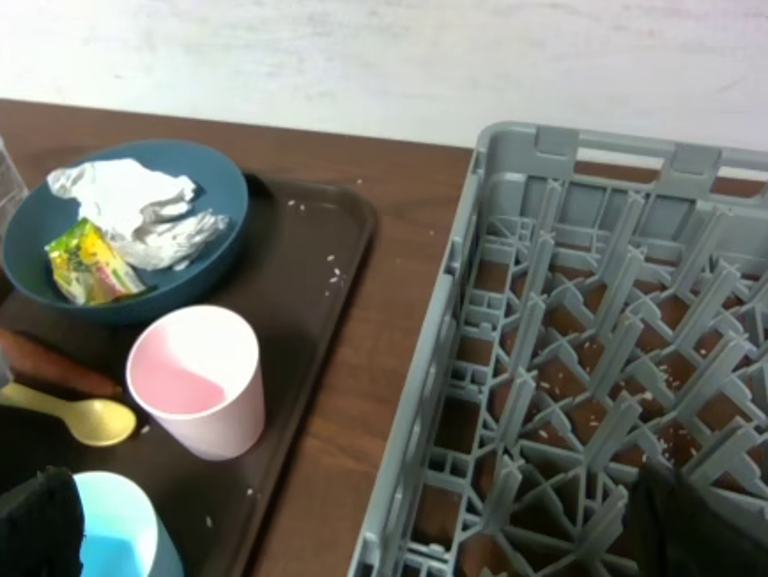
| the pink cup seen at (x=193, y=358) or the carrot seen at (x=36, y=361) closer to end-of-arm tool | The pink cup. |
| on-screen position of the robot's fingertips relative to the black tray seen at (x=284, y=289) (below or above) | Below. |
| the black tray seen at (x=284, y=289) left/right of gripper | Left. |
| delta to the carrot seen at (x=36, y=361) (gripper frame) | Left 22.5 cm; down 13.9 cm; forward 28.6 cm. |
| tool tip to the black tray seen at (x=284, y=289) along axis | 36.0 cm. |
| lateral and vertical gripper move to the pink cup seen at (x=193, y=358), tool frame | Left 9.7 cm; down 11.3 cm. |
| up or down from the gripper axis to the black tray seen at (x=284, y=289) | Down. |
